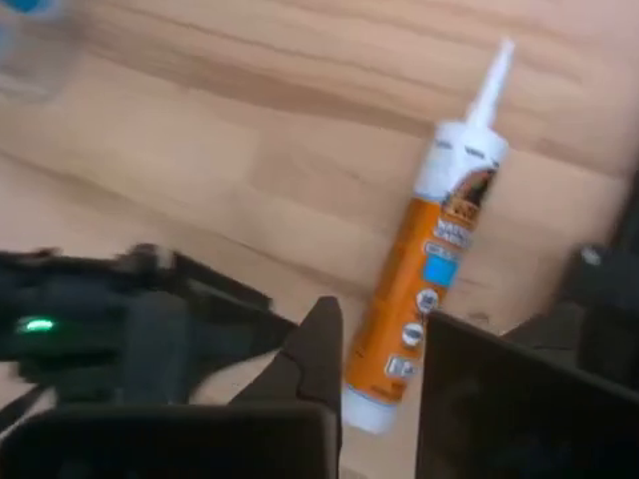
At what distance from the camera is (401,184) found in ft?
1.141

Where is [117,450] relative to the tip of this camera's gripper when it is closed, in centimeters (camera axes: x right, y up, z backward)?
(-2.0, 0.2, 7.5)

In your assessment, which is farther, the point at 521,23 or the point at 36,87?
the point at 36,87

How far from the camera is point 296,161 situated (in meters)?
0.361

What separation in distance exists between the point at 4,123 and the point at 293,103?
293 millimetres

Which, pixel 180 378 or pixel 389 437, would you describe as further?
pixel 180 378

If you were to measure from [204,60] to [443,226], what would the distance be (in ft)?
0.815

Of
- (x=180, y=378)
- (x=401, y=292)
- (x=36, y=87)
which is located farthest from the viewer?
(x=36, y=87)

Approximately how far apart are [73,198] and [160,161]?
0.095 metres

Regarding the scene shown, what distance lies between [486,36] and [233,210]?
0.797 feet

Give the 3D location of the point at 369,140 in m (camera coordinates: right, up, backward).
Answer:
(0.040, 0.080, -0.352)

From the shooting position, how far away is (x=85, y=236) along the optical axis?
0.390 metres

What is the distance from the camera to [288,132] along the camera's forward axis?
14.25 inches

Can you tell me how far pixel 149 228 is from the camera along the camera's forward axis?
0.380m

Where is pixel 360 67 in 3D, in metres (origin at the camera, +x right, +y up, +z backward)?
(0.032, 0.140, -0.354)

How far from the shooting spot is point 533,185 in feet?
1.091

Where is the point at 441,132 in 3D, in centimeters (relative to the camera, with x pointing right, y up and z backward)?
(9.0, 8.0, -32.7)

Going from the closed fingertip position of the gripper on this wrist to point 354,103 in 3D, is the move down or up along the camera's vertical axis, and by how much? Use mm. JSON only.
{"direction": "up", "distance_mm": 130}

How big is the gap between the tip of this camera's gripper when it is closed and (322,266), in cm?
24.7

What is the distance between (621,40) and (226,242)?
33.5 cm

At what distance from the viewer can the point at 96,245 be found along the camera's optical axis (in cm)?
38.8

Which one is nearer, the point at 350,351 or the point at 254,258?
the point at 350,351

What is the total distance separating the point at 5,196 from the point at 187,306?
0.348 meters

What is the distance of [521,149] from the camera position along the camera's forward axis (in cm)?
33.4

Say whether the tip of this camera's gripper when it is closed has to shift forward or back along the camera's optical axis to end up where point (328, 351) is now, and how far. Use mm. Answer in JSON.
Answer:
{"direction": "back", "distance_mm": 31}

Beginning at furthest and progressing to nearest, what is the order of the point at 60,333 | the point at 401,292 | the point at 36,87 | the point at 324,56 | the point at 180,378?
1. the point at 36,87
2. the point at 324,56
3. the point at 401,292
4. the point at 60,333
5. the point at 180,378

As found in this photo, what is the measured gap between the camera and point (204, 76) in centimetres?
37.4
